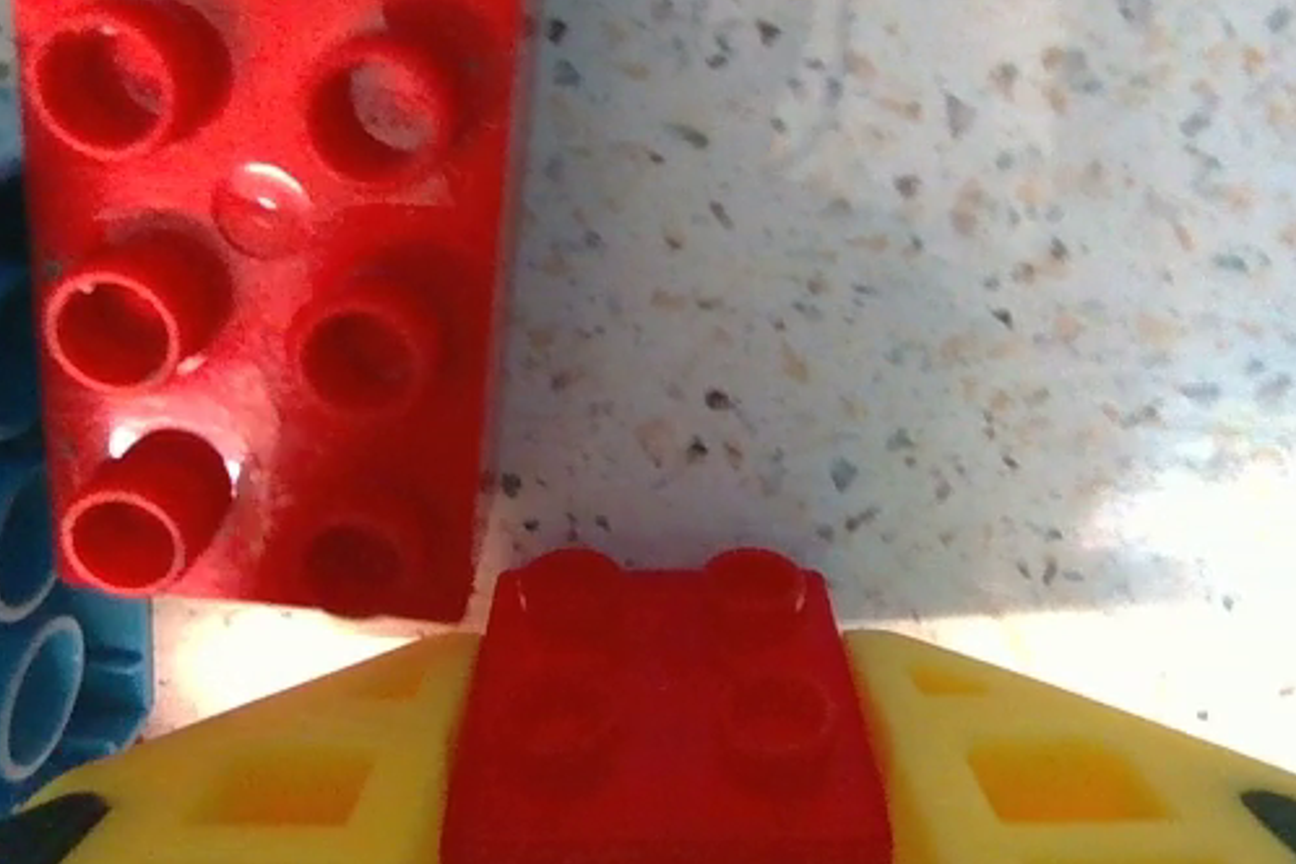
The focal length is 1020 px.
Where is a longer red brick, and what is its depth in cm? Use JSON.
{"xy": [269, 141], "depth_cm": 6.6}
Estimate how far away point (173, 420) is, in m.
0.072
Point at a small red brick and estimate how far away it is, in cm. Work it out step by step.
Location: (670, 740)
Edge pixels: (459, 735), (870, 735)
Span in the image = 870 - 459 = 411 px
Real span ~ 3.1 cm
Distance from the camera = focal length * real span / span in the image = 1020 * 3.1 / 411 = 7.7 cm
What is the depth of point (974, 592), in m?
0.102
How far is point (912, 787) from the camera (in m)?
0.068
